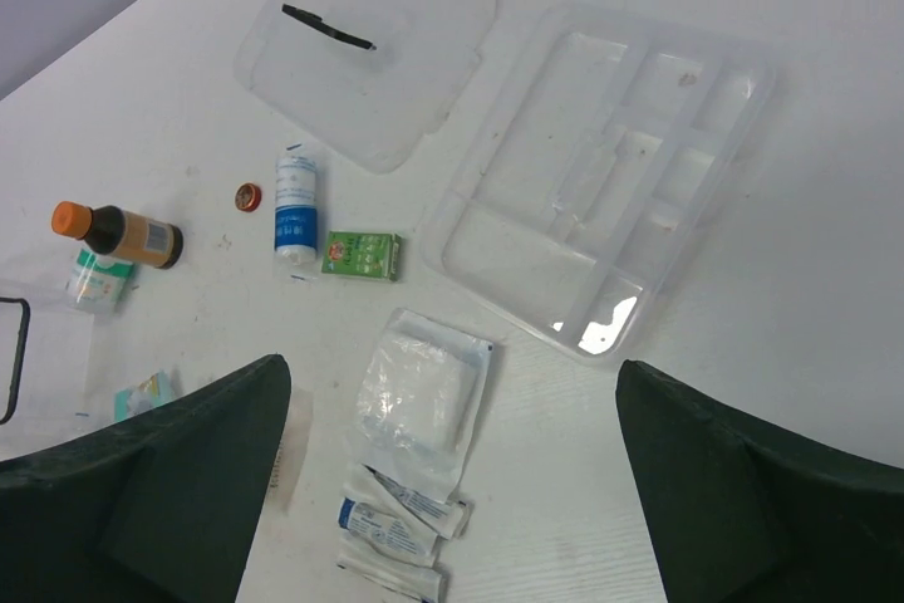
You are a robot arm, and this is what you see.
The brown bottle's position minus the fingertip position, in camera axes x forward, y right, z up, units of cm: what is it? [32.1, -29.1, 7.5]
